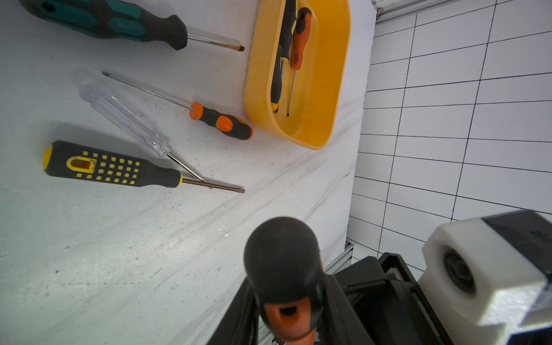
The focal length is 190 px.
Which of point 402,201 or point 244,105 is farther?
point 402,201

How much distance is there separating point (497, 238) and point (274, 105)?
271 millimetres

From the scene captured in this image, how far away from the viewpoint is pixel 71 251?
16.7 centimetres

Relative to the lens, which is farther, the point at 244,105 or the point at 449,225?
the point at 244,105

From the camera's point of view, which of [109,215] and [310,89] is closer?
[109,215]

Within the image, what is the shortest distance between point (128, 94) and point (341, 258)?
2.202ft

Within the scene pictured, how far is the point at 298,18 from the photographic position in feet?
0.991

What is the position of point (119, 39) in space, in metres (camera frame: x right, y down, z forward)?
(-0.144, -0.109, 0.168)

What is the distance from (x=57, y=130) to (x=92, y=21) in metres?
0.081

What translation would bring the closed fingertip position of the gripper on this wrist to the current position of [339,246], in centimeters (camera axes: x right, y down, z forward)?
(18.2, 17.7, 55.2)

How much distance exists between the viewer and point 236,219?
0.298 m

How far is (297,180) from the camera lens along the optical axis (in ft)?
1.327

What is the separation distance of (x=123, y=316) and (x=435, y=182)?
704 mm

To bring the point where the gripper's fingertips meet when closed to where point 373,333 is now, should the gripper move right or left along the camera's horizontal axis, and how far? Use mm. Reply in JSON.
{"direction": "right", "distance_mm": 62}

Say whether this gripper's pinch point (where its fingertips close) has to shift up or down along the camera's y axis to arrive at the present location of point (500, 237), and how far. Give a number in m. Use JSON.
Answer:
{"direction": "up", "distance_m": 0.026}

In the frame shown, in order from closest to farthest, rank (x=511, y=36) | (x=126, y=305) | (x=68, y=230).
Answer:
(x=68, y=230) < (x=126, y=305) < (x=511, y=36)

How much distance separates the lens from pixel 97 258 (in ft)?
0.593

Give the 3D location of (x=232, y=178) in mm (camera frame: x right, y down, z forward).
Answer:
(-77, 7, 280)

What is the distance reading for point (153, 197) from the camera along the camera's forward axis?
0.681 feet

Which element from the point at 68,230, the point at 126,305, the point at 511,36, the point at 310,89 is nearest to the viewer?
the point at 68,230

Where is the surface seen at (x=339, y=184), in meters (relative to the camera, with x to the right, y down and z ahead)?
(0.157, 0.030, 0.562)

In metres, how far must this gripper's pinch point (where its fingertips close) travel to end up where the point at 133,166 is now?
0.162

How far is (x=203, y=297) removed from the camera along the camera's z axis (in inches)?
10.87

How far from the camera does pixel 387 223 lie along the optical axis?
2.111 ft

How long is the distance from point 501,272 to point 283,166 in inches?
12.13

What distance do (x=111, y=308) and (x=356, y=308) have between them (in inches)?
9.33

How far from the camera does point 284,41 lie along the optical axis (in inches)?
11.10
